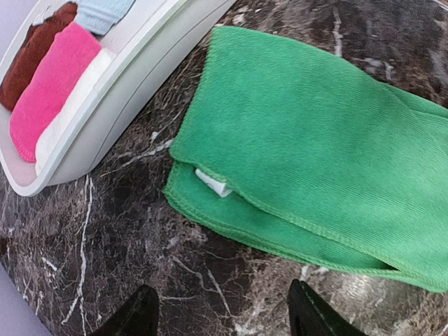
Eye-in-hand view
the brown towel near (35, 48) lateral position vs fingertips: Left 238 millimetres
the brown towel near (35, 48) along-axis offset from the fingertips: 198 millimetres
jaw tip to the cloth near (330, 157) distance: 118 millimetres
gripper-frame vertical shift to the brown towel near (35, 48): Up 139 millimetres
